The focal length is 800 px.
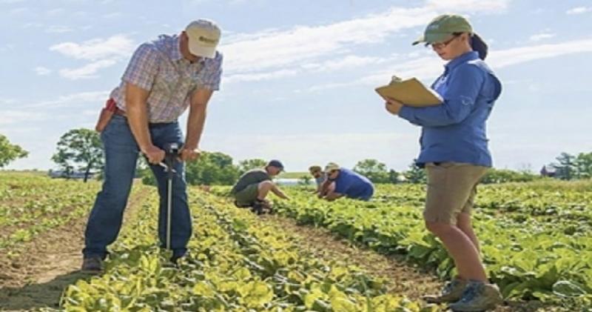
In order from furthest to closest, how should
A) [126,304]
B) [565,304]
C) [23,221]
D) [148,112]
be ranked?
1. [23,221]
2. [148,112]
3. [565,304]
4. [126,304]

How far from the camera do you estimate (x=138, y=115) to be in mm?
5320

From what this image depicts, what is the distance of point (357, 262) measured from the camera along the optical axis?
265 inches

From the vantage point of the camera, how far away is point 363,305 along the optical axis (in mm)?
3311

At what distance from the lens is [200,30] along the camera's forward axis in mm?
5156

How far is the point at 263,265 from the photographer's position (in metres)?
4.89

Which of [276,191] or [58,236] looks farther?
[276,191]

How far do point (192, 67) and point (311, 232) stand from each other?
499cm

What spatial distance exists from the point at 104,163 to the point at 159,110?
1.79 feet

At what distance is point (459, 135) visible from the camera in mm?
4336

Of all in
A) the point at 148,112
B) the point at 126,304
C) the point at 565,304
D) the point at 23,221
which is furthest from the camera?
the point at 23,221

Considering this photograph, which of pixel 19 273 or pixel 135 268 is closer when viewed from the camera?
pixel 135 268

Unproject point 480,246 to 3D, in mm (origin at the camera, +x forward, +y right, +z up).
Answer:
(5566, 1281, -626)

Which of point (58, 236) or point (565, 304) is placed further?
point (58, 236)

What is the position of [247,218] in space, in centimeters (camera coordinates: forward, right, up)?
(1149, -69, -89)

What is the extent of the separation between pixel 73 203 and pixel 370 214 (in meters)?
11.7

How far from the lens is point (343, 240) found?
8.80 meters

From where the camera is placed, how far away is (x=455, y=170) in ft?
14.2

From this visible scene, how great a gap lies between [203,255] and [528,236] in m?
2.90

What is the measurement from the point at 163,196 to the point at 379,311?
9.50 feet

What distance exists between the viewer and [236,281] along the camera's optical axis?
3.80 m

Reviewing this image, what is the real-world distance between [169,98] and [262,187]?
28.6 feet

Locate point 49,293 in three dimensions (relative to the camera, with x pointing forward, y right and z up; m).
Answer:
(4.78, -1.47, -0.81)
